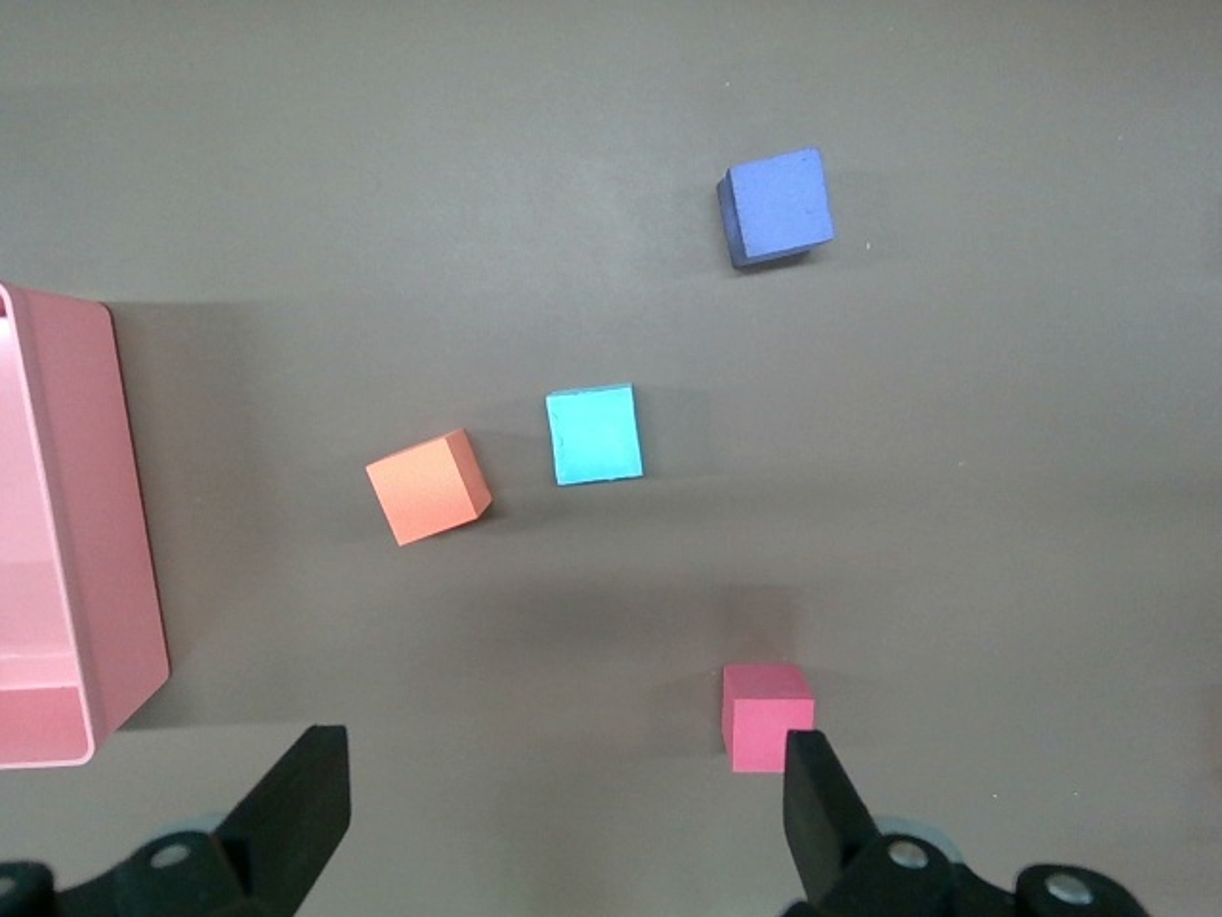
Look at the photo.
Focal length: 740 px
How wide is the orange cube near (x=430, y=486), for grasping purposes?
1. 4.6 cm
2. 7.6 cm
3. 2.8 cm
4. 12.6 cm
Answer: 2
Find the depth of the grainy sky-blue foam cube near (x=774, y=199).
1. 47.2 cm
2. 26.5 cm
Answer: 1
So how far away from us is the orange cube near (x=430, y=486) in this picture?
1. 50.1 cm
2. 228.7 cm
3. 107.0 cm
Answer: 1
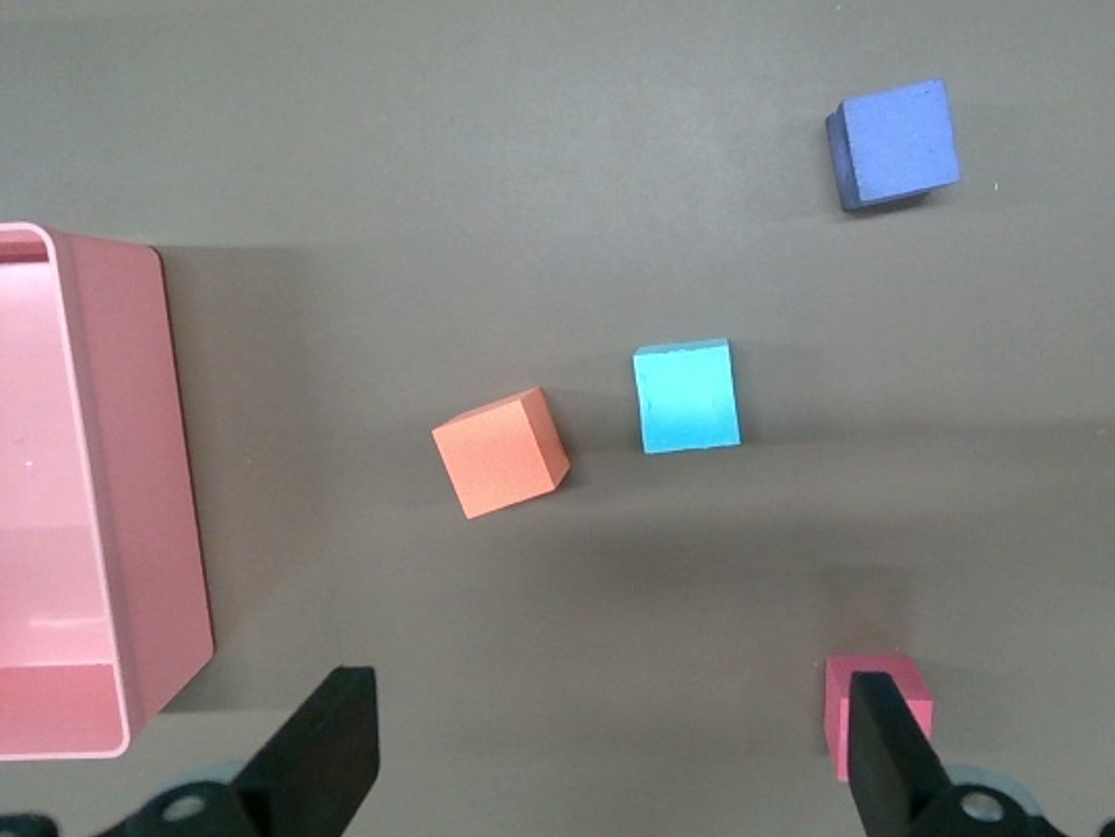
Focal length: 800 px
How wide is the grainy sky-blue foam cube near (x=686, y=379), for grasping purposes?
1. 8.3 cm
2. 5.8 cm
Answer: 2
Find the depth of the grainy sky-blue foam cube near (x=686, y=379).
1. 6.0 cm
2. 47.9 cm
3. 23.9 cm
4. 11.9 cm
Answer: 2
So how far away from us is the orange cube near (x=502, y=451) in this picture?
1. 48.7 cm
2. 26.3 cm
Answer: 1
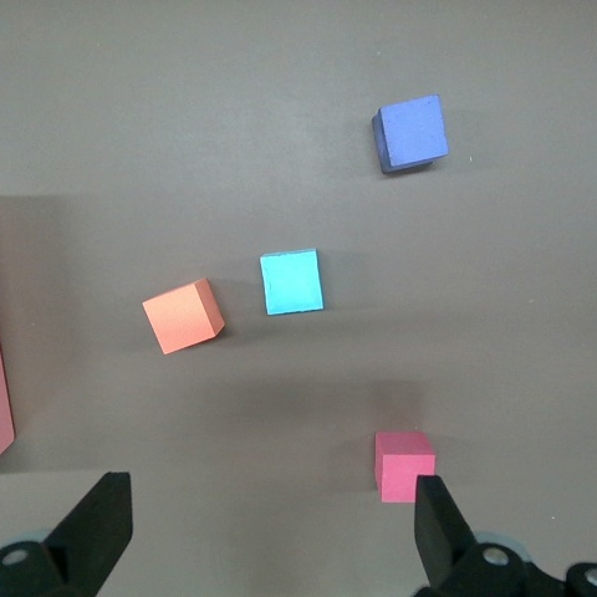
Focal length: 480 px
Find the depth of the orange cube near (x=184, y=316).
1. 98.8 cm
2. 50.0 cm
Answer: 2
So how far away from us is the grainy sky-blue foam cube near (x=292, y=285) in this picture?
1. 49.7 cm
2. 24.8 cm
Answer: 1
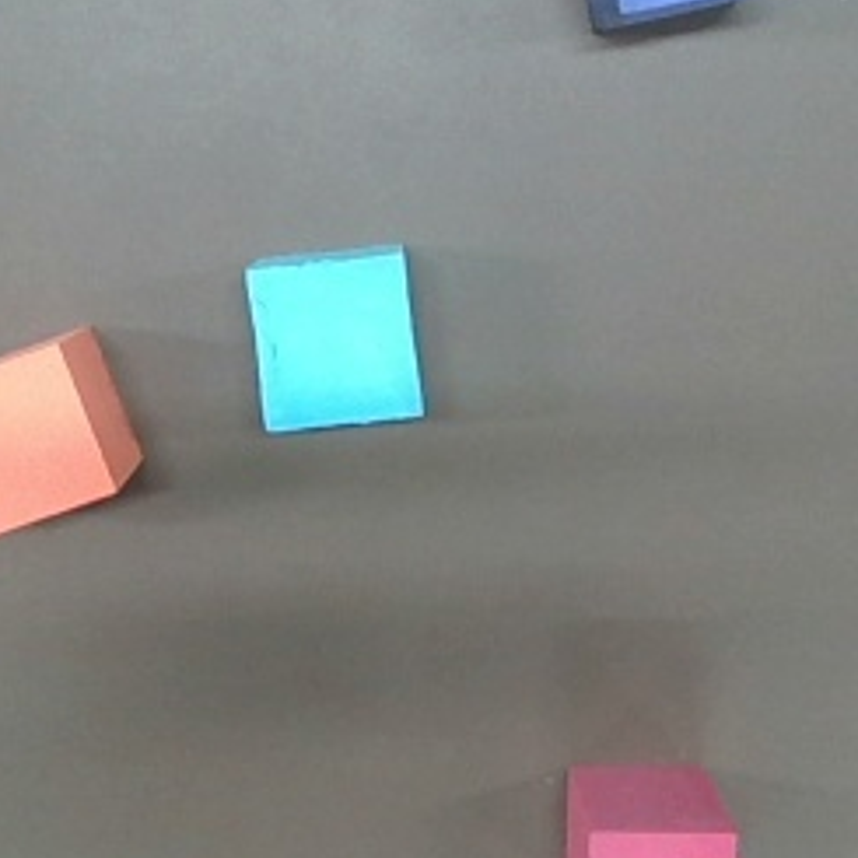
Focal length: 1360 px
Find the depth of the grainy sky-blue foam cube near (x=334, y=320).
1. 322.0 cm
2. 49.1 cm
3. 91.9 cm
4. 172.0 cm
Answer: 2
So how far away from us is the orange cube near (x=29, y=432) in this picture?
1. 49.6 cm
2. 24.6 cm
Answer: 1
